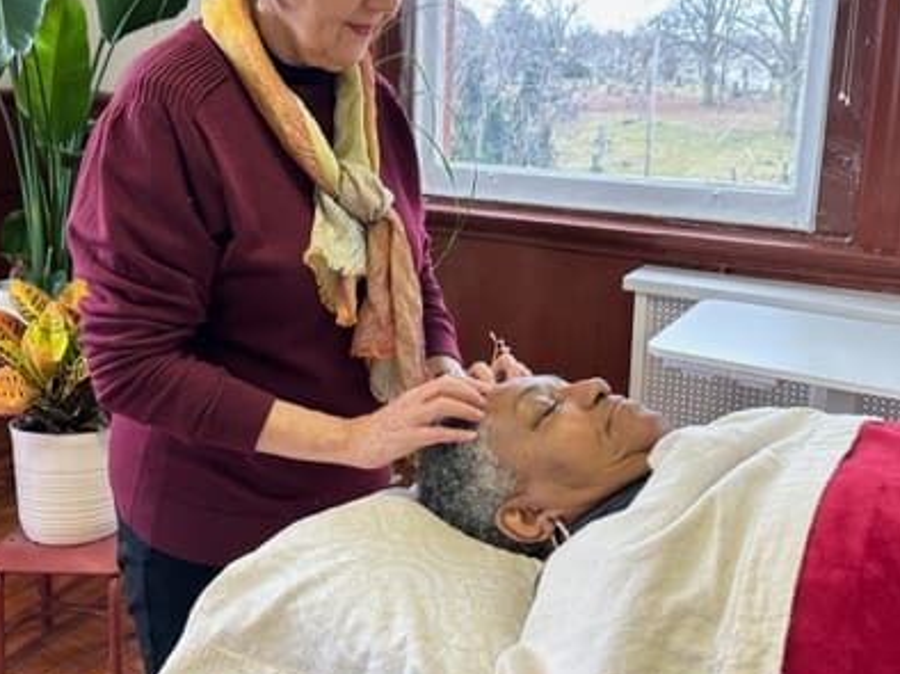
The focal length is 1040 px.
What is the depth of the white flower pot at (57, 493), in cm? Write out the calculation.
Endpoints: (63, 434), (63, 545)
Actual size: about 21.8 cm
Size in pixels = 545 - 434 = 111 px
Distance from the camera = focal length * actual size / size in pixels = 1040 * 21.8 / 111 = 204.3 cm
